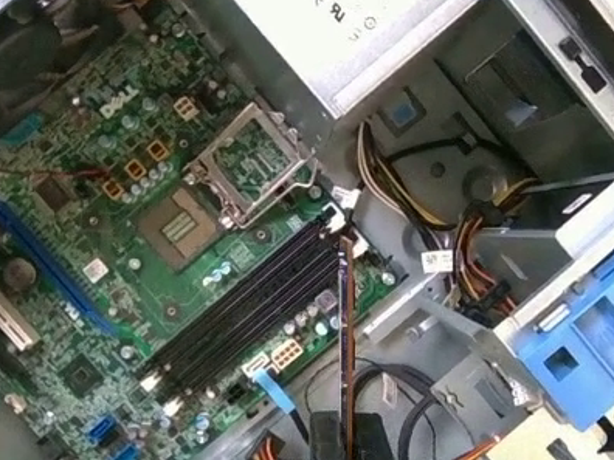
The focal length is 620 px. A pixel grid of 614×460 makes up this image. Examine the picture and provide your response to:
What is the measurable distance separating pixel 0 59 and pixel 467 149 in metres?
0.271

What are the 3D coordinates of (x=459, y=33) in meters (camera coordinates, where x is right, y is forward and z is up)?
(0.069, 0.281, 0.088)

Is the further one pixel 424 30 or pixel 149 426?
pixel 149 426

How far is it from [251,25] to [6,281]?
9.29 inches

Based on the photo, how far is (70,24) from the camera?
294 mm

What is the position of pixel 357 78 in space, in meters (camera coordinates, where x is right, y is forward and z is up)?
(0.020, 0.248, 0.060)

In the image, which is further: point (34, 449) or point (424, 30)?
point (34, 449)

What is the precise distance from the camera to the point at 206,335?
0.382 metres

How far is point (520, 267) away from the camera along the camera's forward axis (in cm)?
32.4

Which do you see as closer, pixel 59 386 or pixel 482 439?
pixel 482 439

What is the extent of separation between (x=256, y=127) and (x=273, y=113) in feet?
0.076

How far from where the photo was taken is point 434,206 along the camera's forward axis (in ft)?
1.307

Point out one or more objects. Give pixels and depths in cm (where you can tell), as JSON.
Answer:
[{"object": "blue drive bracket", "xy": [607, 329], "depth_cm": 24.5}, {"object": "ram", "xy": [344, 329]}]

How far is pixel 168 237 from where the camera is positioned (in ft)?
1.262

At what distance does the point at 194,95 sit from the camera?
0.387 m

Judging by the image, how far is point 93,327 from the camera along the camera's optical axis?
0.386 m

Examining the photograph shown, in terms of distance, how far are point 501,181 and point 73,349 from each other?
11.64 inches

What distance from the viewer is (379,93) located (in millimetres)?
278
